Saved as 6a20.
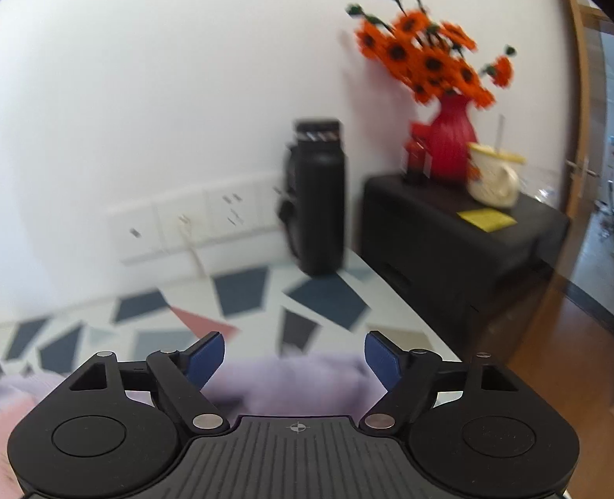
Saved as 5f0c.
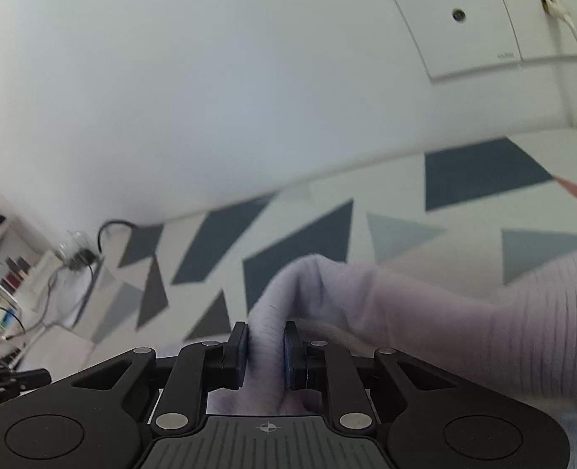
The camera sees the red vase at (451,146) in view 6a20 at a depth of 17 inches.
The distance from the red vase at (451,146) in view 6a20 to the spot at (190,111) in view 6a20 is 17 inches.
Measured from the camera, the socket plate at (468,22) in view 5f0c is 7 inches away.
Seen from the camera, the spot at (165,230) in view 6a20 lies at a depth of 18 inches.
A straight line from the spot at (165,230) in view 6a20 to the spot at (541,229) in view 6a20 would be 23 inches long.
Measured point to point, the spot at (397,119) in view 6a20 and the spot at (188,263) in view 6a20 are 19 inches apart.
